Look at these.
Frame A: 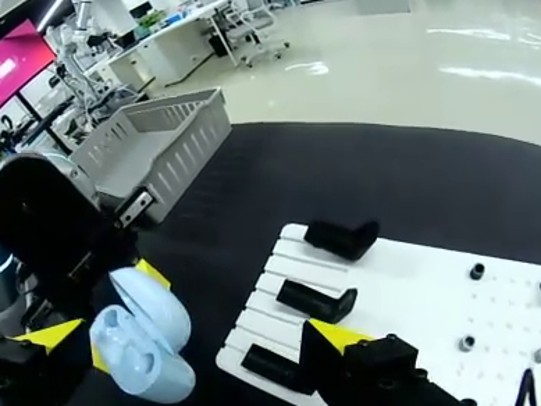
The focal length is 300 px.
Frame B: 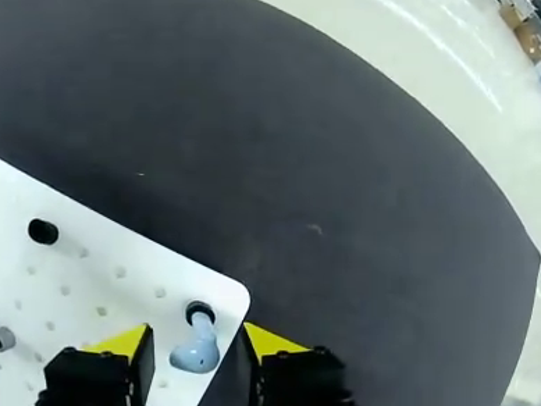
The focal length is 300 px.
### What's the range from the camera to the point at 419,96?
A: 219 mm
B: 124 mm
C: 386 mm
A

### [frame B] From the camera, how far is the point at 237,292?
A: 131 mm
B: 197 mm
A

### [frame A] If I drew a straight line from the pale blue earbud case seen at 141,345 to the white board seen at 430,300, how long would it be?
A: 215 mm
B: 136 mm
A

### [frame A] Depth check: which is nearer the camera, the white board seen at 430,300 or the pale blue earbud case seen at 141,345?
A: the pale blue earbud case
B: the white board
A

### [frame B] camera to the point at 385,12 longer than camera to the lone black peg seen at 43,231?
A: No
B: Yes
B

